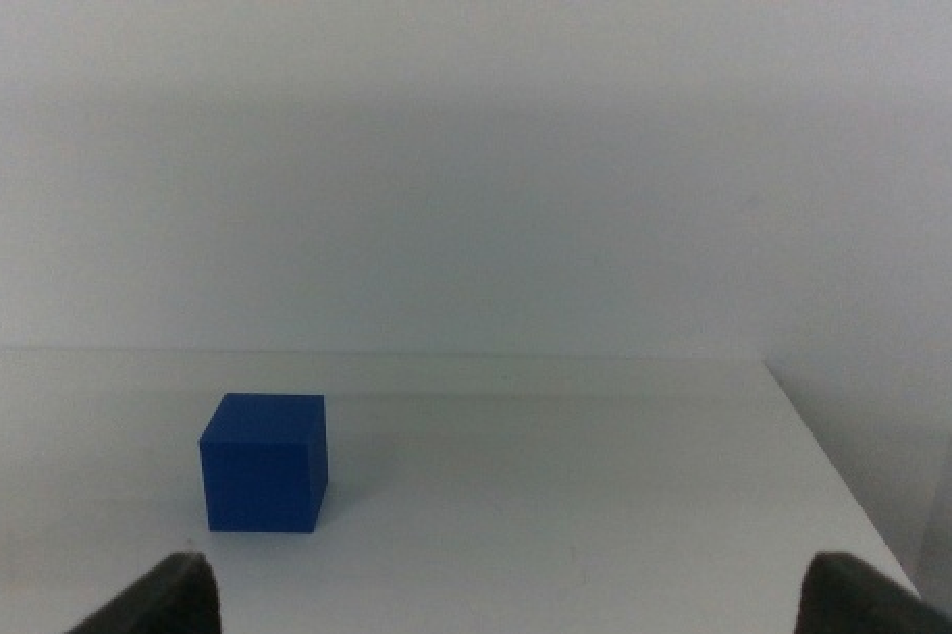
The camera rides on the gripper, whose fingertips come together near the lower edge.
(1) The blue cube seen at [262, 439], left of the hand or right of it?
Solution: left
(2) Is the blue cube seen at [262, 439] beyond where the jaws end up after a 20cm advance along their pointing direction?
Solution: Yes
